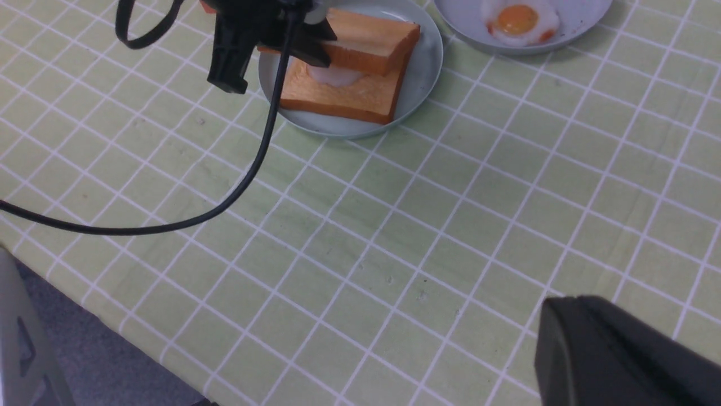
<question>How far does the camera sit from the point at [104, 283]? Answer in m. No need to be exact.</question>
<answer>Roughly 0.46 m.</answer>
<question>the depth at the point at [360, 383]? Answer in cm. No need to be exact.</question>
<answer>I'd say 39 cm.</answer>
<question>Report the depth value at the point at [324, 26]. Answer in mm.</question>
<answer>451 mm or so.</answer>
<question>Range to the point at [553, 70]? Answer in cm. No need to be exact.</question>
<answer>Maybe 50 cm.</answer>
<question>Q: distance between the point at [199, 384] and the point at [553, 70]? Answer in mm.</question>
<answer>Around 427 mm.</answer>
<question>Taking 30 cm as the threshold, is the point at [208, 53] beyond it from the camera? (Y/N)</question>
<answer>Y</answer>
